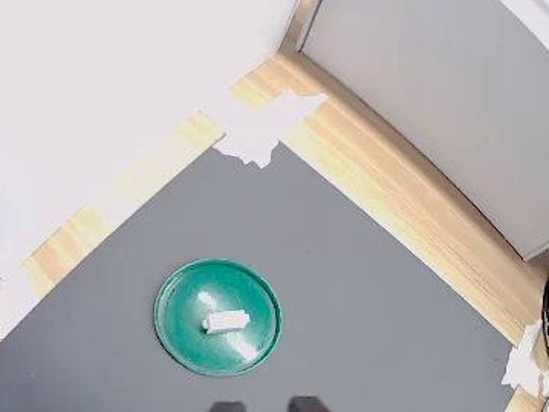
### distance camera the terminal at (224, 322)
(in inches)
11

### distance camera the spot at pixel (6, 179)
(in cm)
19

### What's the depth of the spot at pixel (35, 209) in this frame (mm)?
240

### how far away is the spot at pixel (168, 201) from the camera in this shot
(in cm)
32

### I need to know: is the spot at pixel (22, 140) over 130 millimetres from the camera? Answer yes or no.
yes

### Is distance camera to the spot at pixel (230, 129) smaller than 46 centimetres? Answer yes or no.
yes

